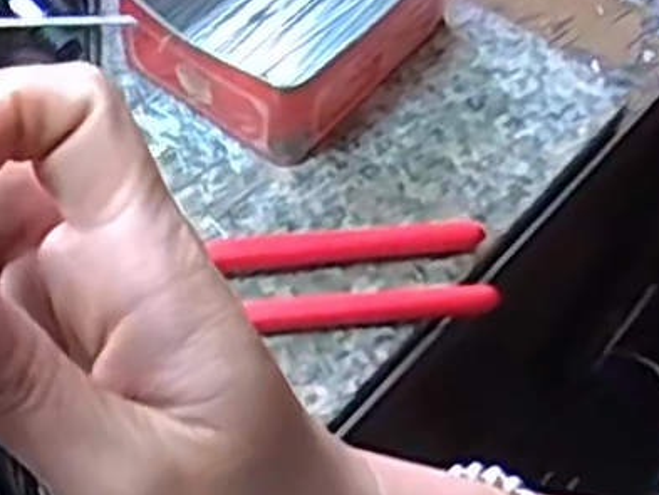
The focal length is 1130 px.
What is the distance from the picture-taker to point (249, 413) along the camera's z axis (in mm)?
202

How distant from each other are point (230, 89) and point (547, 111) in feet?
0.450

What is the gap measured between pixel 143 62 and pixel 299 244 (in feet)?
0.356

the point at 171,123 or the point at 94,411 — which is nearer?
the point at 94,411

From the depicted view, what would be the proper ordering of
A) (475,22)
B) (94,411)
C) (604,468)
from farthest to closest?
(604,468), (475,22), (94,411)

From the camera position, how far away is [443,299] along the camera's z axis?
427 millimetres

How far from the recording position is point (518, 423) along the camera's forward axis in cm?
103.4

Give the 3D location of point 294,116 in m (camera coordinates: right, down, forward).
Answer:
(-0.014, -0.051, 0.441)

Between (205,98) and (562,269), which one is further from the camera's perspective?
(562,269)

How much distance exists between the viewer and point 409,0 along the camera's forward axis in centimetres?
48.2

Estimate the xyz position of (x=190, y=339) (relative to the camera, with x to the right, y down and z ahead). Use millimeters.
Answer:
(-25, 16, 199)

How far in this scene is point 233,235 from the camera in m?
0.446

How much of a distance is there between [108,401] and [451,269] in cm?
26.4

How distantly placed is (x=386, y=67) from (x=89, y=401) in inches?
12.24

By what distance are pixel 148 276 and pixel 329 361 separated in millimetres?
227

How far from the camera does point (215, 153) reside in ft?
1.532

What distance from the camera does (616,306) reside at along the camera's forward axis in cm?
107.9

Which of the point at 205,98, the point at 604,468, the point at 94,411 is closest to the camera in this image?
the point at 94,411

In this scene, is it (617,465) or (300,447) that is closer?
(300,447)

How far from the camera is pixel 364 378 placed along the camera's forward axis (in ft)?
1.368

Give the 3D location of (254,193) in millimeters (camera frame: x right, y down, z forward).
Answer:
(-31, -22, 458)

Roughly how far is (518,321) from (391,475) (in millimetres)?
821

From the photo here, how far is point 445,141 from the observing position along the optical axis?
478 millimetres
